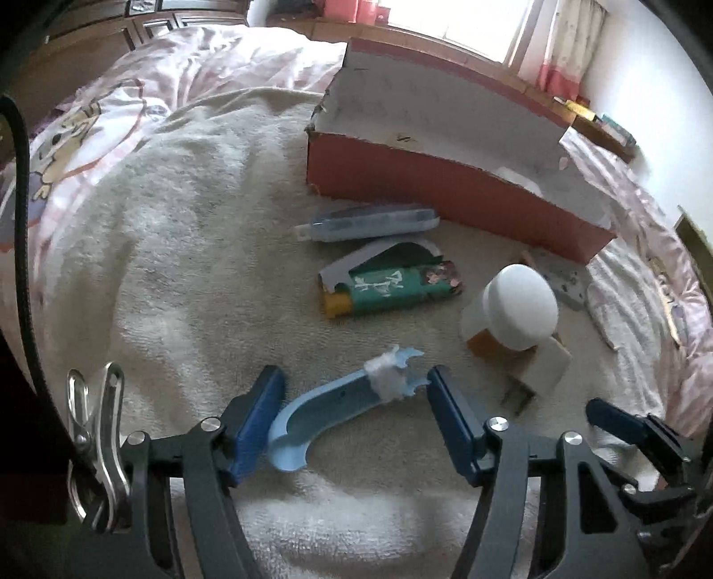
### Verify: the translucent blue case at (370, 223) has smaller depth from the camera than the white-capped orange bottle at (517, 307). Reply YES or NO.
NO

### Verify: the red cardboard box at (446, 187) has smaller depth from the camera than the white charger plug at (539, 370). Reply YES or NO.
NO

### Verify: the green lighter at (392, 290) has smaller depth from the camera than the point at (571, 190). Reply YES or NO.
YES

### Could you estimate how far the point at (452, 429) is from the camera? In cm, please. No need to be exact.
8 cm

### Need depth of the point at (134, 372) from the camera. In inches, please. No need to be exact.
4 in

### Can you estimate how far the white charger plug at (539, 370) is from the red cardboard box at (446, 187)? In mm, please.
122 mm

